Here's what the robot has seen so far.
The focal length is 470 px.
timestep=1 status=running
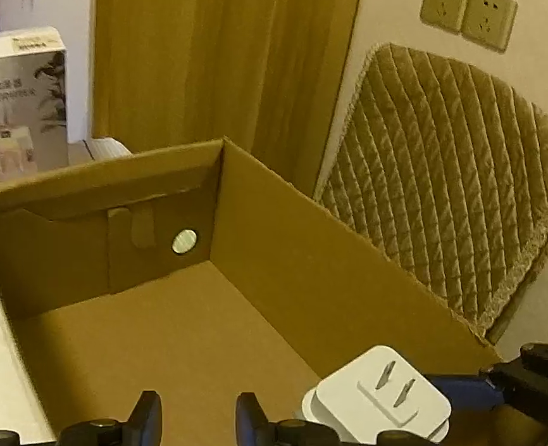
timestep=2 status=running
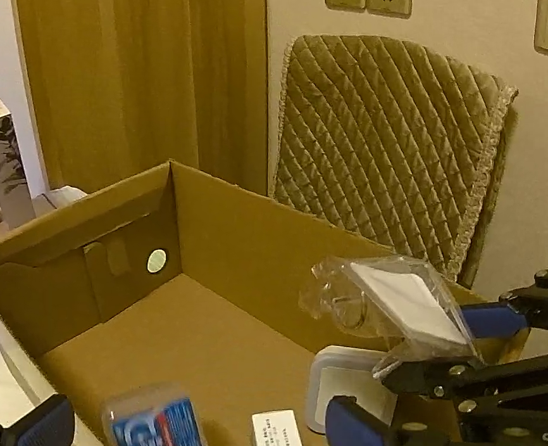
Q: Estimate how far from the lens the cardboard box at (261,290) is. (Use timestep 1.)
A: 0.405 metres
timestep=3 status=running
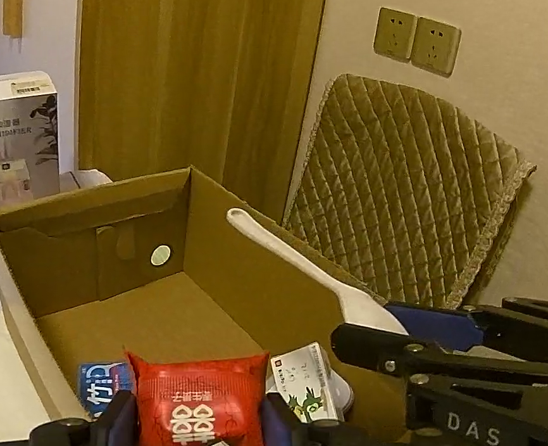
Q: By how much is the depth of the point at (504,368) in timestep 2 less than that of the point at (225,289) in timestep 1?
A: 0.266 metres
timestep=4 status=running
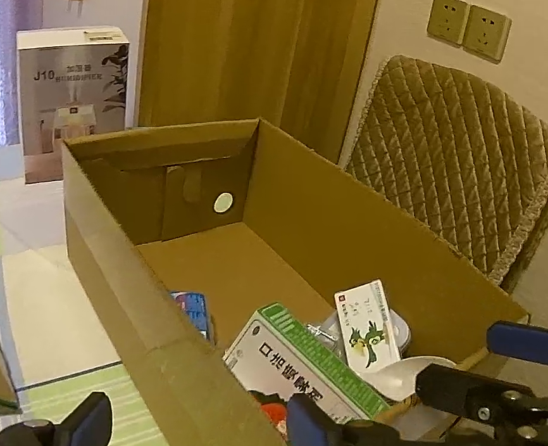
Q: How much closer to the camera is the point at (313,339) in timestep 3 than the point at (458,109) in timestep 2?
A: 0.272 metres
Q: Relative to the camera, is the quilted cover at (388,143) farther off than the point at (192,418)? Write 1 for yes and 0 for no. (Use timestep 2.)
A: 1
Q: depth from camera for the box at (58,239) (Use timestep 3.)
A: 0.395 metres
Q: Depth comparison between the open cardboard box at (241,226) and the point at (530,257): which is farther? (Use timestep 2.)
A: the point at (530,257)
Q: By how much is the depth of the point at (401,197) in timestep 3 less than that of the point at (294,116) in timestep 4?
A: 0.157 metres
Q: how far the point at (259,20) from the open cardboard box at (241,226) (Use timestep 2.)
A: 0.634 metres
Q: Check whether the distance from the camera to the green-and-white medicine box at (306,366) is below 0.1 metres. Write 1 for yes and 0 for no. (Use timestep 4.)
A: 0
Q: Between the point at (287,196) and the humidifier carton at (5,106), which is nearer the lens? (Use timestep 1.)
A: the point at (287,196)
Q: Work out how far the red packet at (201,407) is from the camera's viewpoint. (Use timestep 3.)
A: 0.139 metres
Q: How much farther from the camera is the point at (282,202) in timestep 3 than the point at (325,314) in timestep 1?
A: 0.759 metres
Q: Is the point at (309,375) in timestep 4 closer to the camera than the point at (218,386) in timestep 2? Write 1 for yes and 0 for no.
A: 1
